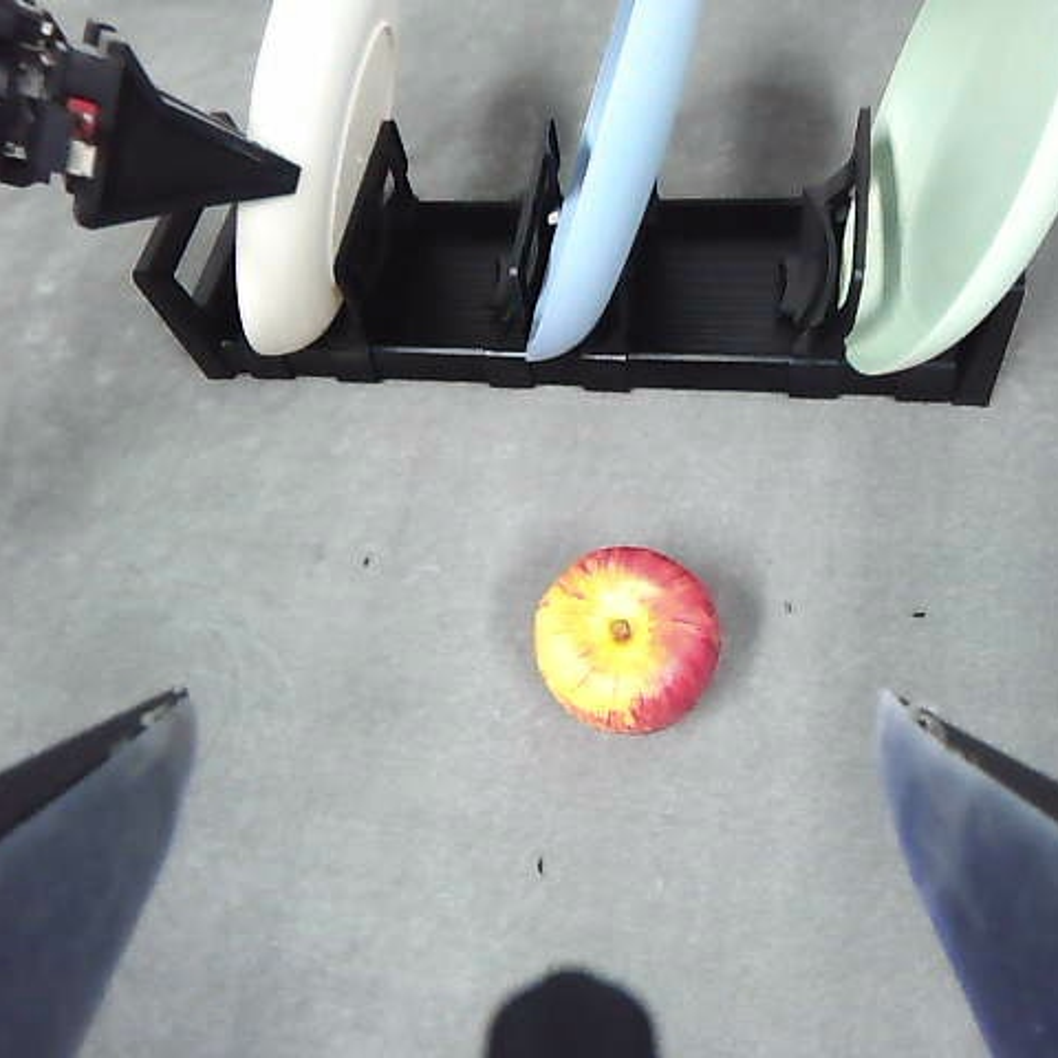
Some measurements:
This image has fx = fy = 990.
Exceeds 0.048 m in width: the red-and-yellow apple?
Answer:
yes
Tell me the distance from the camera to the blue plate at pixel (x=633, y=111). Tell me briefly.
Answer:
Approximately 0.348 m.
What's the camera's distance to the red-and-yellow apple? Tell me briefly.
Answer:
Its depth is about 0.369 m.
